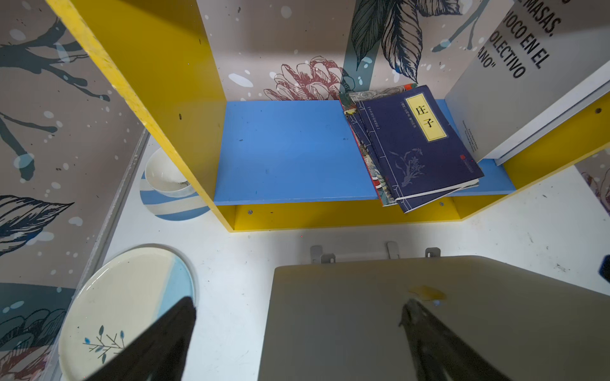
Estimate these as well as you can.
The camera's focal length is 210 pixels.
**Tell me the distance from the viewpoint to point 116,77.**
about 14.7 centimeters

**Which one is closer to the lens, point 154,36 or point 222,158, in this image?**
point 154,36

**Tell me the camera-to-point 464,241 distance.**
about 45.9 centimeters

